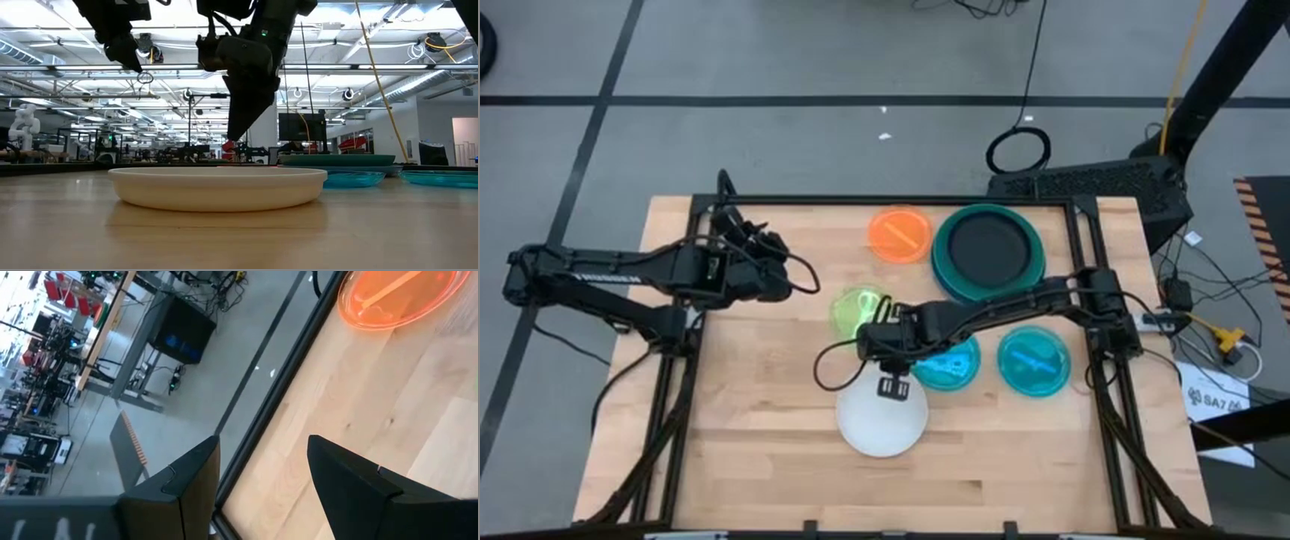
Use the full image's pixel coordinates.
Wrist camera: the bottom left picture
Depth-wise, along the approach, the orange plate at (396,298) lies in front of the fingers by 0.262 metres.
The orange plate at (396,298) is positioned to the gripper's right.
